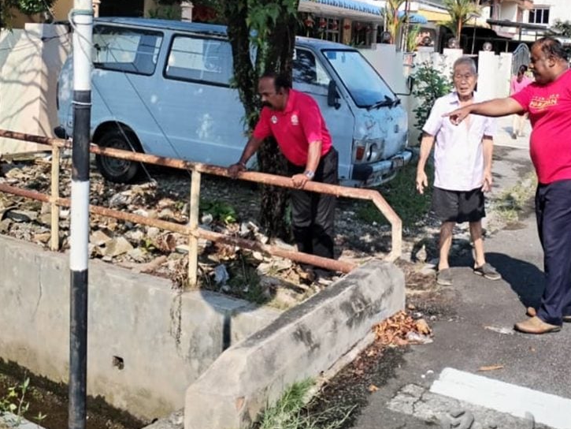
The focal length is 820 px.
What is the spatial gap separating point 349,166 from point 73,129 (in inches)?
226

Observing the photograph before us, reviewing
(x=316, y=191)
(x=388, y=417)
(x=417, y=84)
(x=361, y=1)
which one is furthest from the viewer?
(x=361, y=1)

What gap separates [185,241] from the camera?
693 cm

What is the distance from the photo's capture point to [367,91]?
31.6 ft

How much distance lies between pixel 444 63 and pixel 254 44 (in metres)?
12.1

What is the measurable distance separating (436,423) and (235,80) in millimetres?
3532

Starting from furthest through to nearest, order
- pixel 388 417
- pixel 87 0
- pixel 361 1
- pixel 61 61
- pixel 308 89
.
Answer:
pixel 361 1 → pixel 61 61 → pixel 308 89 → pixel 388 417 → pixel 87 0

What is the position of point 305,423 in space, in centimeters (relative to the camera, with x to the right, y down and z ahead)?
(9, 101, 399)

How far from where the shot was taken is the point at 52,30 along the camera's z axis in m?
11.4

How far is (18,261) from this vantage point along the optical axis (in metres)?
6.79

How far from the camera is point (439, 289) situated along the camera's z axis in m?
6.33

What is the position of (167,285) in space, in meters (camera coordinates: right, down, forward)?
(-0.87, 0.52, 5.98)

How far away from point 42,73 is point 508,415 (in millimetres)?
9041

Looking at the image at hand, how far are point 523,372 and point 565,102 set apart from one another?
5.55ft

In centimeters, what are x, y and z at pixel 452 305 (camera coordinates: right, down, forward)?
(119, 65, 595)

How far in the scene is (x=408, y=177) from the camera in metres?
11.3

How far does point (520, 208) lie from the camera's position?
1010 centimetres

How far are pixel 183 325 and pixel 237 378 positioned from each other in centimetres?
215

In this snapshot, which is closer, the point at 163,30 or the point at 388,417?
the point at 388,417

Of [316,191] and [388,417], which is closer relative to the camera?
[388,417]

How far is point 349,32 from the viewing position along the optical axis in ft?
96.6

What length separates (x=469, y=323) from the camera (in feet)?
18.2

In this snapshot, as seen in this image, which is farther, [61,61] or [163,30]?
[61,61]
